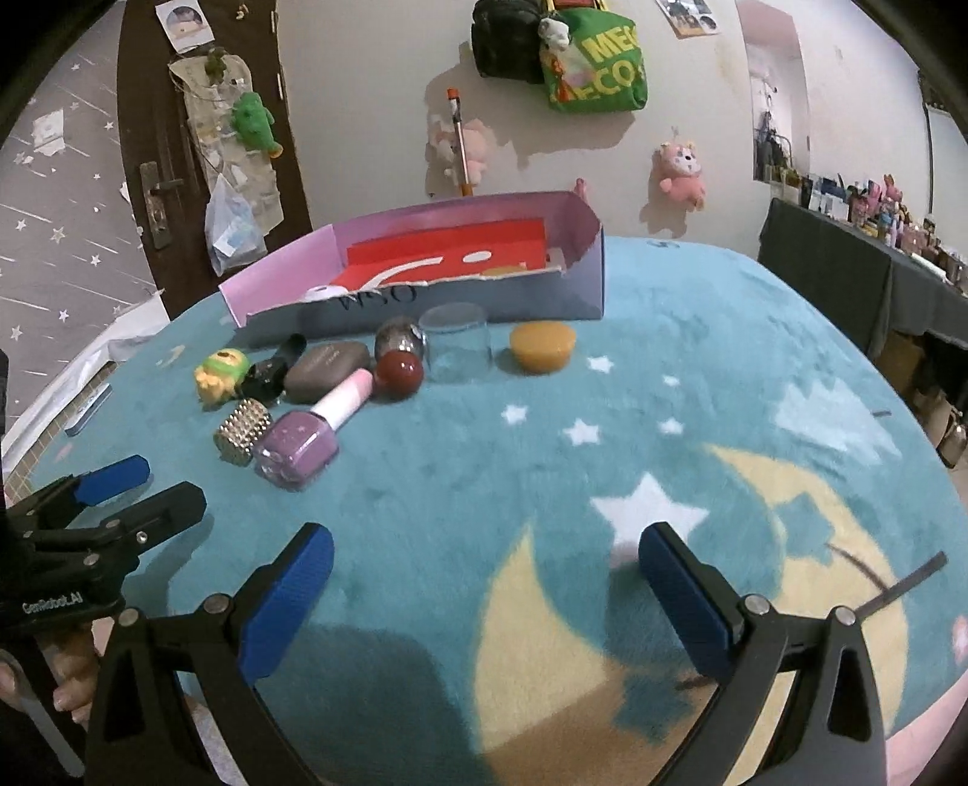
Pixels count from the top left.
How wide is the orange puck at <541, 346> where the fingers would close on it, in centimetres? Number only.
3.5
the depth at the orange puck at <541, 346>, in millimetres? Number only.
195
